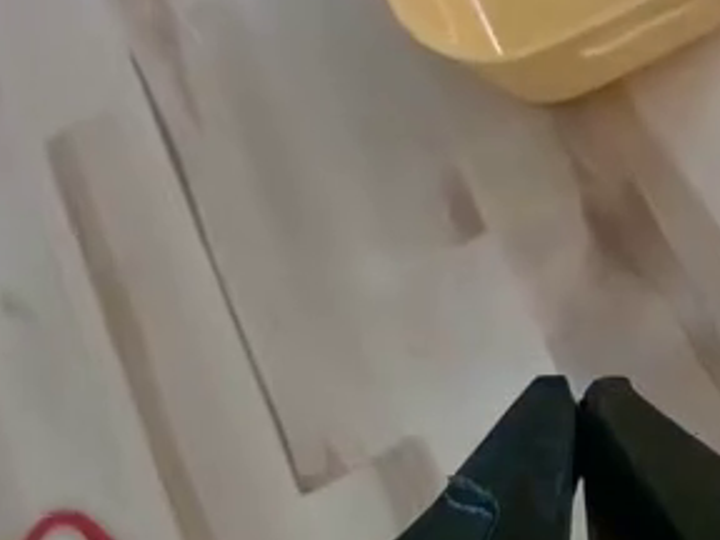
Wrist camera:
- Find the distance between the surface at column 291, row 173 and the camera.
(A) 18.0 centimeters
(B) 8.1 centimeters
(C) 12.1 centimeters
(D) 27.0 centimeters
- D
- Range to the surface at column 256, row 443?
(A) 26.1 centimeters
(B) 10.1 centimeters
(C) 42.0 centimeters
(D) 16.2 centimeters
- A
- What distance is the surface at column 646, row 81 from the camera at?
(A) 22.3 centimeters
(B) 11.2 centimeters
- A
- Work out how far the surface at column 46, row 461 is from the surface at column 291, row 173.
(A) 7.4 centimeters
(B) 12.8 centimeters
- B
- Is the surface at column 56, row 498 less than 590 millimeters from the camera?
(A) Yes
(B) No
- A
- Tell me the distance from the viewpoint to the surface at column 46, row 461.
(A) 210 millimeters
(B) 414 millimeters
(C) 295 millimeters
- C
